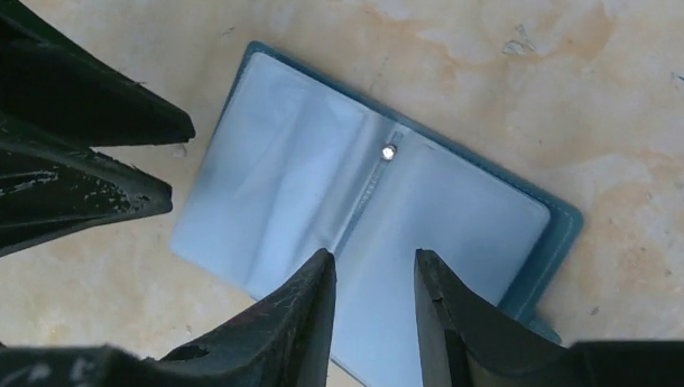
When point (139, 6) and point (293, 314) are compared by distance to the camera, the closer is point (293, 314).
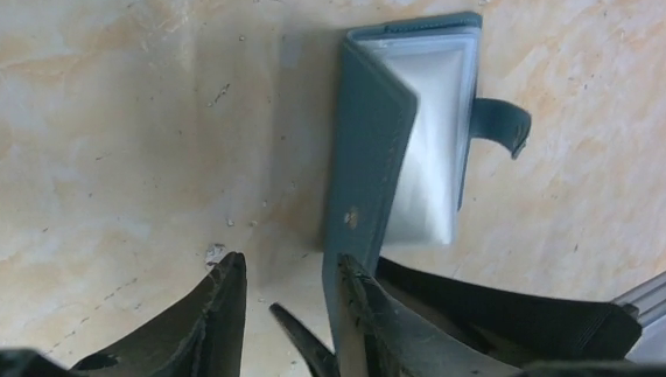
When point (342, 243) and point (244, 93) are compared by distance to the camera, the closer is point (244, 93).
